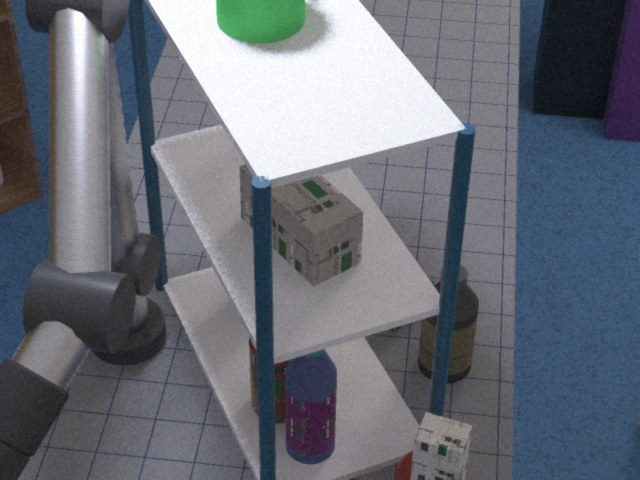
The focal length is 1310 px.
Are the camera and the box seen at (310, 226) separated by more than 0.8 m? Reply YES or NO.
YES

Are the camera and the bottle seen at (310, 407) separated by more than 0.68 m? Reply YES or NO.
YES

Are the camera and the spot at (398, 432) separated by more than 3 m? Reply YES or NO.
NO

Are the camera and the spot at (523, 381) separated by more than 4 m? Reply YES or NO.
NO

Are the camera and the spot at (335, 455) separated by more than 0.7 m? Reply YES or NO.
YES

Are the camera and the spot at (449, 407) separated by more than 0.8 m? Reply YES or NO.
YES

